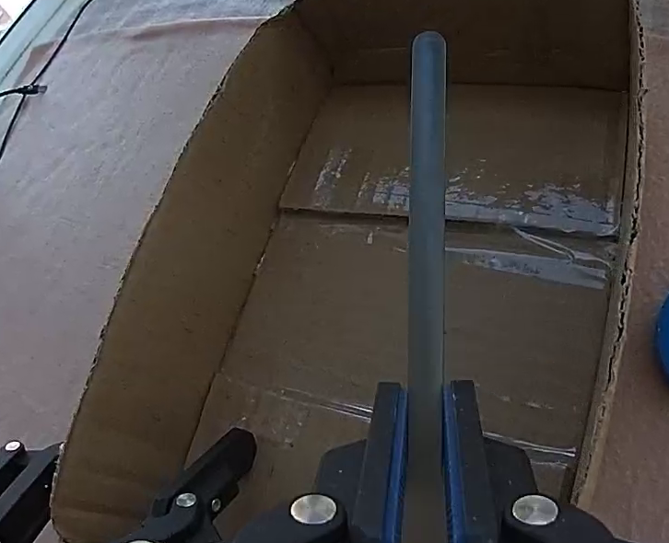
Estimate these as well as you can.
### Say the depth of the point at (373, 357). (Unit: m) Reply in plain English.
I'd say 0.220 m.

### Now determine: the point at (2, 209) or the point at (242, 200), which is farther from the camera? Reply in plain English.
That's the point at (2, 209).

### How far off is the point at (376, 137) from whoever took this picture? (Unit: m) Reply in plain English.
Looks like 0.264 m.

